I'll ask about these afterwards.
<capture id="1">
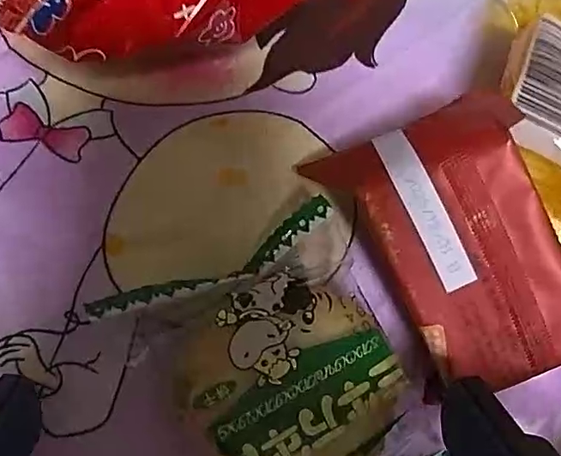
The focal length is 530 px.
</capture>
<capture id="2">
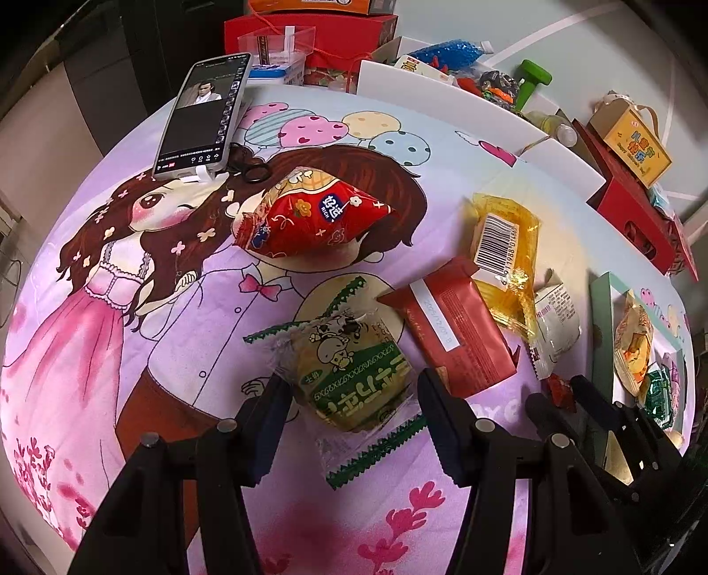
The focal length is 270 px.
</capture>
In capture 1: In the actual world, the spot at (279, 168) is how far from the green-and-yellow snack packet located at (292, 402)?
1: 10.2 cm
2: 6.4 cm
2
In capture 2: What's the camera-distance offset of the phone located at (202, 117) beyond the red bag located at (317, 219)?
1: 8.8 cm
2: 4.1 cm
2
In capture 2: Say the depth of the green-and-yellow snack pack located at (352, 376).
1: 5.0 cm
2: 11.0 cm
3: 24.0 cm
2
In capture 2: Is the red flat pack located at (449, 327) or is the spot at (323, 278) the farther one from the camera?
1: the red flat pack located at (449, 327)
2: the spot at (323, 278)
2
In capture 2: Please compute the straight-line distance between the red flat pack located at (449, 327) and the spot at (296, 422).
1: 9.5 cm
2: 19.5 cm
1
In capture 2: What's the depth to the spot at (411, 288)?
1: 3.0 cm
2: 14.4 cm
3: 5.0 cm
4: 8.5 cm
2
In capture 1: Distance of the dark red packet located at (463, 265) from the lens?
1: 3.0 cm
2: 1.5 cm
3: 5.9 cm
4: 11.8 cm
4
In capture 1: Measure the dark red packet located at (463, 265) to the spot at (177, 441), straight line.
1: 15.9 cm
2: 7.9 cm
2
